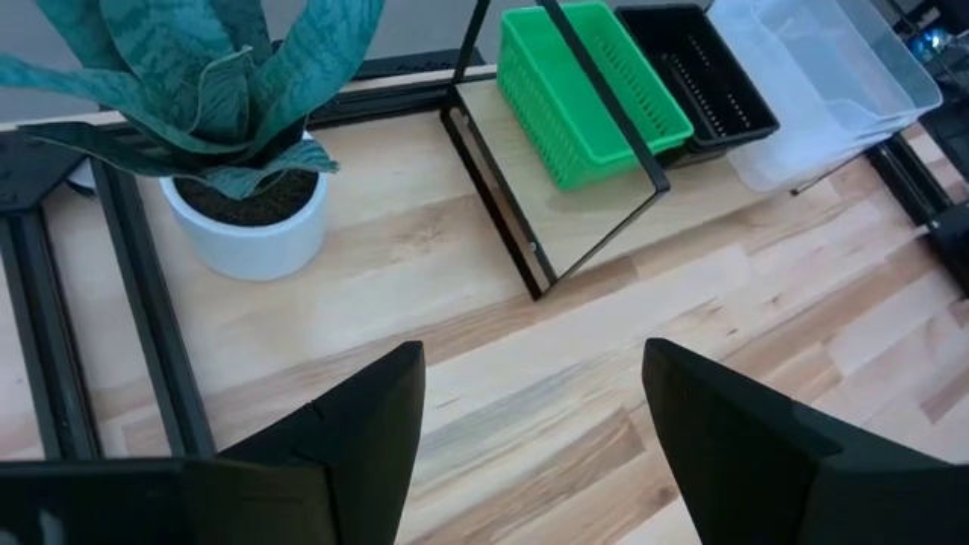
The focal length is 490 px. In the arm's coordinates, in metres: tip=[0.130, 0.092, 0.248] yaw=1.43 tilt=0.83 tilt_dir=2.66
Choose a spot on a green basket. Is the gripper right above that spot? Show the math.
Green basket: at (567, 121)
Spot straight below the gripper: (374, 453)
Error right in the picture ≈ 0.106 m
Error up in the picture ≈ 0.229 m
Picture right, in the arm's axes = (cos(yaw), sin(yaw)) = (cos(1.43), sin(1.43)) = (0.140, 0.990)
Picture up, in the arm's axes = (-sin(yaw), cos(yaw)) = (-0.990, 0.140)
Move = error right × picture right + error up × picture up = 0.106 × (0.140, 0.990) + 0.229 × (-0.990, 0.140) = (-0.212, 0.137) m
Target = tip + move = (0.130, 0.092) + (-0.212, 0.137) = (-0.082, 0.229) m
Distance to move = √((-0.212)² + 0.137²) = 0.252 m
Lined up (within 0.02 m)? 0.252 ≥ 0.02, so no
